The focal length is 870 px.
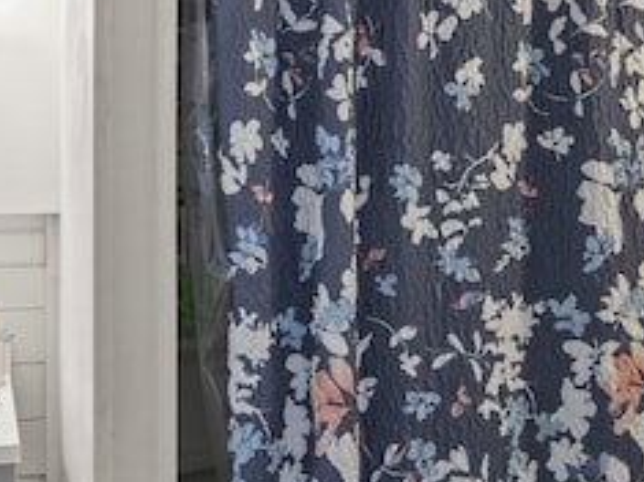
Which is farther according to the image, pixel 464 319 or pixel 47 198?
pixel 47 198

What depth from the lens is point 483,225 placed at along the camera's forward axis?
169 centimetres

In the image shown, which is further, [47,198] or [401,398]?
[47,198]

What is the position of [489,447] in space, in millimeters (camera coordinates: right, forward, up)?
(303, 1707, -386)

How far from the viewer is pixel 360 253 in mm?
1641

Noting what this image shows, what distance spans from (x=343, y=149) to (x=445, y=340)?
41 cm

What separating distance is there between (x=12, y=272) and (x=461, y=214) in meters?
1.20

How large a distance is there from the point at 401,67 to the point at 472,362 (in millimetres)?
568

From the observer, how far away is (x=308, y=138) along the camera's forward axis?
1.57m

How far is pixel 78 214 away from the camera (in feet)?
5.37

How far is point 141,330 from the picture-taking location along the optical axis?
1.40 metres

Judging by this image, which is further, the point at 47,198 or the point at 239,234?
the point at 47,198

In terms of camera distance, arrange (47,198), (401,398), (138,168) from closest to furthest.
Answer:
(138,168) → (401,398) → (47,198)

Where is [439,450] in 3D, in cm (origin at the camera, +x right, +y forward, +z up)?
(21, 167, -39)

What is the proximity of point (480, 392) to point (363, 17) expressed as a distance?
2.41 ft

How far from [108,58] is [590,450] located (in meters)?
1.18

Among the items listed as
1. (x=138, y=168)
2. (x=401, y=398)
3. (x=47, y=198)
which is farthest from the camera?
(x=47, y=198)

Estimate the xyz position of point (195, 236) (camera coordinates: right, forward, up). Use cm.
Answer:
(-23, 155, 1)

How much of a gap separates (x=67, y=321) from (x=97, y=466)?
64 cm

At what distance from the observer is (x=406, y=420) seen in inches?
64.7

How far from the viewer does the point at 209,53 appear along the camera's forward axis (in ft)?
4.96

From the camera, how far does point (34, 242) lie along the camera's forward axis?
7.32ft

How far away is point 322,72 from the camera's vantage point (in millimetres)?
1555
